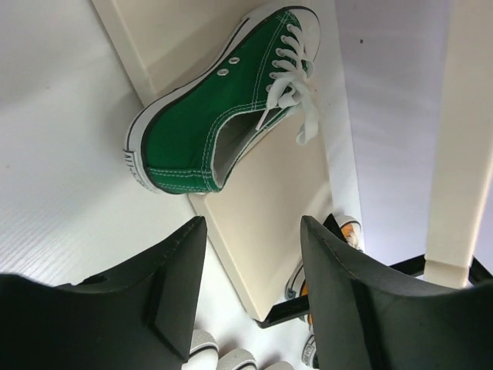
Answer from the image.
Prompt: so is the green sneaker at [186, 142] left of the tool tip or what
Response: yes

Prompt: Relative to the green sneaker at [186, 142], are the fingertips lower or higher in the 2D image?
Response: lower

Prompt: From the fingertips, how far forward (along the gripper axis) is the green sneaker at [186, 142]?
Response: around 2.3 in

